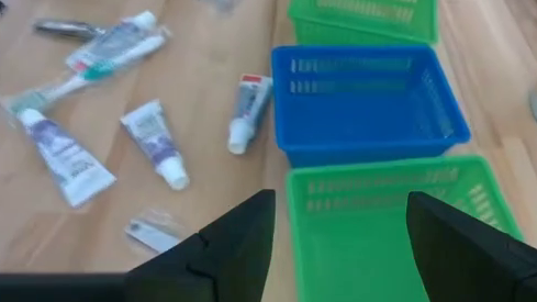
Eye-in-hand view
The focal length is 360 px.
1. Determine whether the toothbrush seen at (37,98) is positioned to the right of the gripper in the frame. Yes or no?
no
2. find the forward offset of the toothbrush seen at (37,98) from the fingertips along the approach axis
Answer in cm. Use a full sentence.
The gripper's remaining advance to be level with the toothbrush seen at (37,98) is 22.1 cm.
